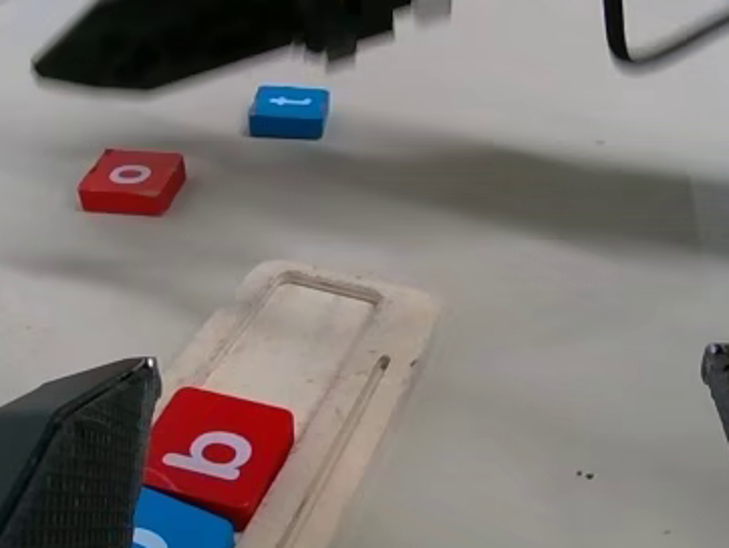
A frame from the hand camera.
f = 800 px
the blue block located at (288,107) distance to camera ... 13 inches.
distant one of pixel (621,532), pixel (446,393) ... Pixel (446,393).
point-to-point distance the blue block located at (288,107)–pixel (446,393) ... 7 inches.
